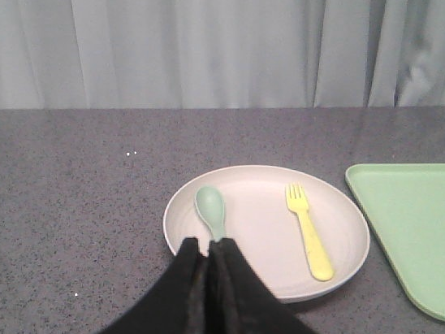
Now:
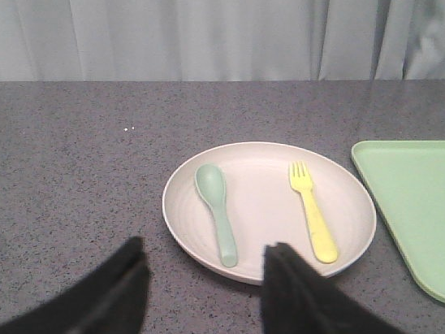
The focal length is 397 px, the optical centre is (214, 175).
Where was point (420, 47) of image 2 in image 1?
[410, 76]
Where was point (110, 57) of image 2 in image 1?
[113, 85]
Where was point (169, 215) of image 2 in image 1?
[170, 235]
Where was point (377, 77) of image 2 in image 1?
[370, 104]
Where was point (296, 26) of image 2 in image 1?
[291, 56]
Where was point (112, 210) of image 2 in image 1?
[115, 231]
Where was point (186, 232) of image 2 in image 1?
hidden
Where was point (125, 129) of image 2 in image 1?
[127, 154]
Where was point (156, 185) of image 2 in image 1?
[157, 207]
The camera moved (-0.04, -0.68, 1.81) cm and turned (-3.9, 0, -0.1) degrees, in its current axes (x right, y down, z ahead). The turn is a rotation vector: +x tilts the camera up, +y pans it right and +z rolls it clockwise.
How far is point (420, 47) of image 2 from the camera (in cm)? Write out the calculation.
Same point in image 1: (410, 76)
Lens distortion: small
With the camera's turn undone = (410, 76) rotated by (3.9, 0, 0.1) degrees = (414, 47)
Disparity in x = 414 - 420 = -6 px, too small to triangulate
Depth by eye: about 73.5 cm
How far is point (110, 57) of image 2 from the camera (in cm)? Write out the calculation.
Same point in image 1: (113, 85)
Lens distortion: small
With the camera's turn undone = (113, 85) rotated by (3.9, 0, 0.1) degrees = (111, 56)
Disparity in x = 111 - 110 = 1 px, too small to triangulate
Depth by eye: about 72.0 cm
